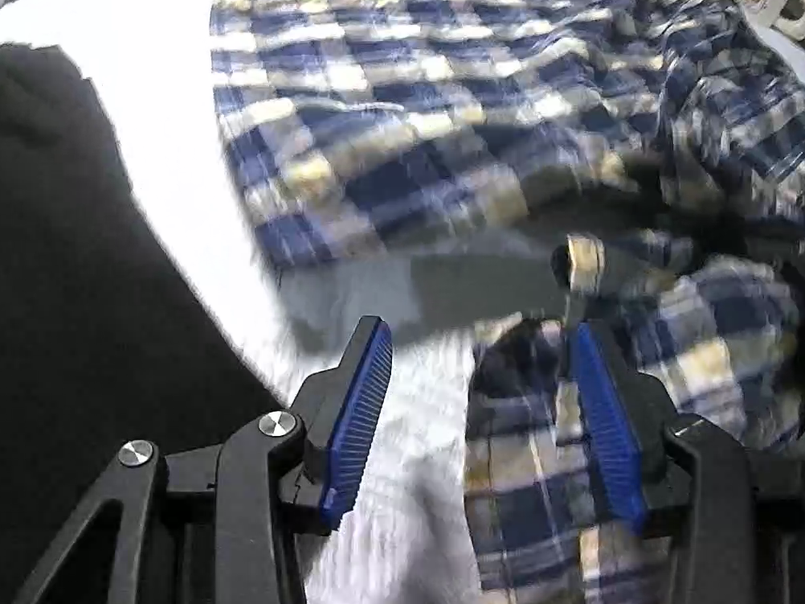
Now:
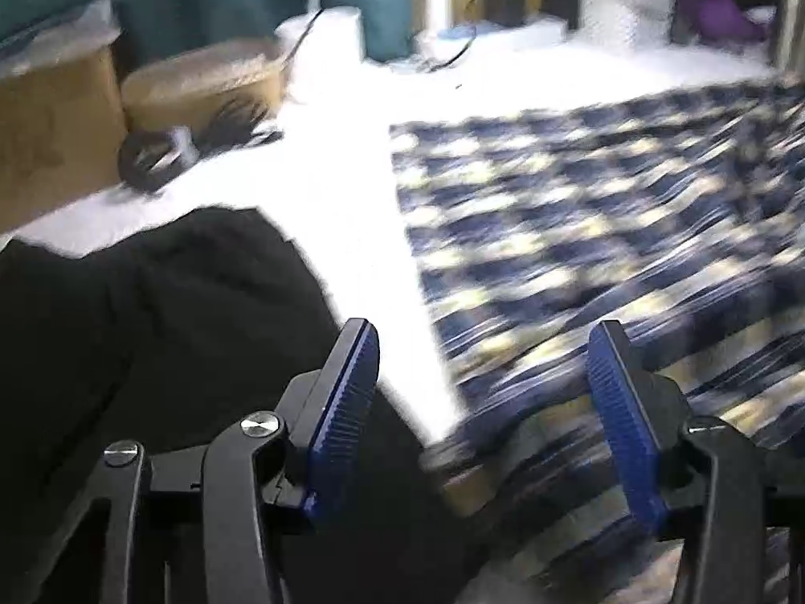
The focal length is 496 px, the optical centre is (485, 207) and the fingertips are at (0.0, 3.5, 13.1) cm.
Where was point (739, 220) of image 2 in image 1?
[610, 89]
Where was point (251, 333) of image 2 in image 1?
[14, 185]
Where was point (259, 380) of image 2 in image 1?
[15, 246]
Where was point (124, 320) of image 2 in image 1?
out of view
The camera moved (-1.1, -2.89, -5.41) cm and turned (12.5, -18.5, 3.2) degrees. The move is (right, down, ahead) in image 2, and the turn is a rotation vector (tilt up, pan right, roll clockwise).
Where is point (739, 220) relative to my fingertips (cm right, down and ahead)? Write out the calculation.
Match in image 1: (610, 89)
Lens distortion: too large to triangulate
Depth ≈ 30.8 cm
Right of the camera ≈ 17.4 cm
Down from the camera ≈ 0.9 cm
Offset = (right, down, depth) - fingertips = (17.4, 0.9, 30.8) - (0.0, 3.5, 13.1) = (17.4, -2.6, 17.7) cm
Between the fingers? no
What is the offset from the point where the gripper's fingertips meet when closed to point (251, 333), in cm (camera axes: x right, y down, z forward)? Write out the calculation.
Match in image 1: (14, 185)
Lens distortion: too large to triangulate
Depth ≈ 21.6 cm
Right of the camera ≈ -11.3 cm
Down from the camera ≈ 6.1 cm
Offset = (right, down, depth) - fingertips = (-11.3, 6.1, 21.6) - (0.0, 3.5, 13.1) = (-11.3, 2.6, 8.5) cm
Between the fingers? no
